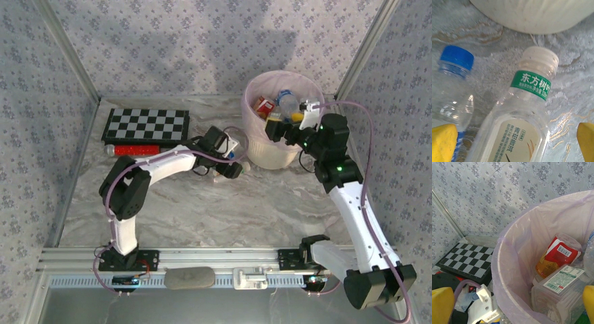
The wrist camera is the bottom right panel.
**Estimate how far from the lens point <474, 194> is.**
Close to 26.1 inches.

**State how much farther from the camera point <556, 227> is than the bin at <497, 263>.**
It's 4.8 inches farther away.

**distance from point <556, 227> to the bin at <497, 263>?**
Just about 7.3 inches.

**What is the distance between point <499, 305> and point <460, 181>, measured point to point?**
My estimate is 26.2 inches.

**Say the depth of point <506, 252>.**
Around 8.5 inches.

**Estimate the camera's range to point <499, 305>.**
That's 6.0 inches.

